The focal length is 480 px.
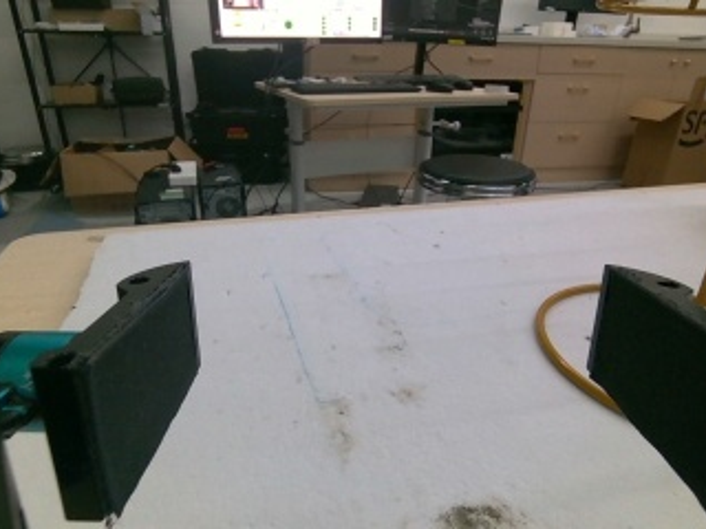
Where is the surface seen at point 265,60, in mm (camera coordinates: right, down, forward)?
(-496, -1159, 2708)

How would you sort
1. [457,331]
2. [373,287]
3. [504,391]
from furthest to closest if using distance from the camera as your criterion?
[373,287], [457,331], [504,391]

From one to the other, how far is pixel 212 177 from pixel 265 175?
111.2 centimetres

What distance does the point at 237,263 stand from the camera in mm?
379

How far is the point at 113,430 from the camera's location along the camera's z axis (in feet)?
0.21

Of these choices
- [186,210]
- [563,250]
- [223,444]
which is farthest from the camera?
[186,210]

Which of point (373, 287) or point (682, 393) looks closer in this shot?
point (682, 393)

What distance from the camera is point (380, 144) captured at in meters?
2.02

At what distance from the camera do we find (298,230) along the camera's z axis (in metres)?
0.45

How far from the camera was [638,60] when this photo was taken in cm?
280.5

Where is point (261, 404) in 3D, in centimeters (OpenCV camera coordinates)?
(-4.5, 6.9, 23.6)

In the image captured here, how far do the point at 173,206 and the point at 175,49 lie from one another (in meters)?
1.82

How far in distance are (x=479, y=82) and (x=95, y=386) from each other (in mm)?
2936

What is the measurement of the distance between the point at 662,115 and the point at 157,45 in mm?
2946

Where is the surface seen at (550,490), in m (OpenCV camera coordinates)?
(0.080, 0.092, 0.194)

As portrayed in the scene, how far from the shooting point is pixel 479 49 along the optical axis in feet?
8.71

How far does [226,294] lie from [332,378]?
11.8cm

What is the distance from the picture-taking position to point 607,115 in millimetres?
2914

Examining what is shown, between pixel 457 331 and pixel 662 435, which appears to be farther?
pixel 457 331

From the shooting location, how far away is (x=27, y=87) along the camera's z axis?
2703 millimetres

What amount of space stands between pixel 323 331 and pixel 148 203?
4.289ft

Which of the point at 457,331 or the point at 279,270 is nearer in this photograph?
the point at 457,331

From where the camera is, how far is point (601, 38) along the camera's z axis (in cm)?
273.2
